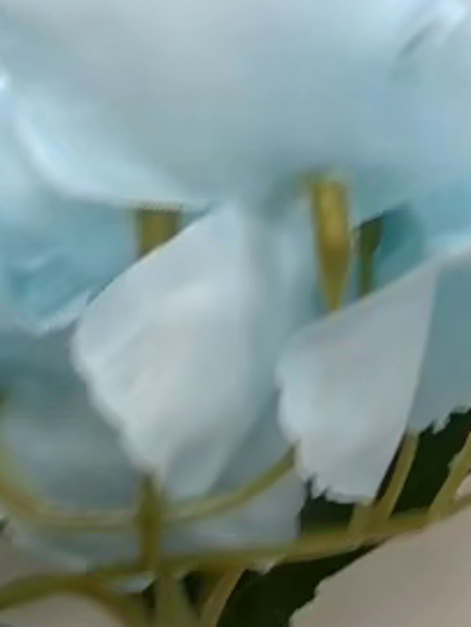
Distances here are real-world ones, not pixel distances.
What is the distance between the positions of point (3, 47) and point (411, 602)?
0.13m

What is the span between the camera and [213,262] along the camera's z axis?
0.267ft

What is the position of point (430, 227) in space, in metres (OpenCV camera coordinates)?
(0.018, -0.008, 0.088)

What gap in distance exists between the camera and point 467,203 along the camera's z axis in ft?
0.29

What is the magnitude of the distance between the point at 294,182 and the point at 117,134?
0.02m

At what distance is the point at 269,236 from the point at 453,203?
0.72 inches

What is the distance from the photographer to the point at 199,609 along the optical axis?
120 mm

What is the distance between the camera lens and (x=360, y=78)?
8.0 cm

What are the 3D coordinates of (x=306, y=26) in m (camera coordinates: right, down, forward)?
(0.006, -0.023, 0.077)

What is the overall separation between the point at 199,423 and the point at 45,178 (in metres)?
0.03

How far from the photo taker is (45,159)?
8.2cm

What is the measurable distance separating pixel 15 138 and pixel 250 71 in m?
0.02

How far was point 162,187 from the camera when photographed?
8.3cm

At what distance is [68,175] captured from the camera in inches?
3.23

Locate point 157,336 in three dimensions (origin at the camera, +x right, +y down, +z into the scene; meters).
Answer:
(-0.007, 0.002, 0.080)

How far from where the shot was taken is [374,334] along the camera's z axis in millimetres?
83

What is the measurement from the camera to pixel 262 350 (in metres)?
0.08
